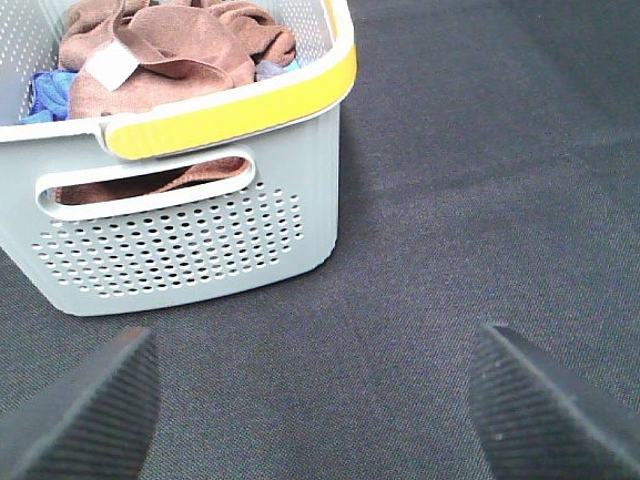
Range to the spot at pixel (595, 180)?
A) 0.926 metres
B) 0.259 metres
C) 0.137 metres
D) 0.490 metres

D)

Tell me how far it is between the spot at pixel (406, 116) and the spot at pixel (191, 340).
A) 0.311 metres
B) 0.582 metres
C) 0.166 metres
D) 1.090 metres

A)

Is the spot at pixel (142, 404) at less than 0.07 metres from the camera?
A) Yes
B) No

B)

Need depth of the spot at pixel (191, 340) from the camera.
A) 0.243 metres
B) 0.409 metres
C) 0.689 metres

B)

Find the difference in distance from the camera, the spot at pixel (261, 353) versus the spot at pixel (74, 415).
A) 0.318 metres
B) 0.172 metres

A)

Of the spot at pixel (406, 116) and the spot at pixel (270, 408), is the latter farther from the camera?
A) Yes
B) No

B)

What is the true 3D distance from the spot at pixel (270, 408) to the spot at pixel (142, 404)?
A) 0.076 metres
B) 0.277 metres
C) 0.145 metres

B)

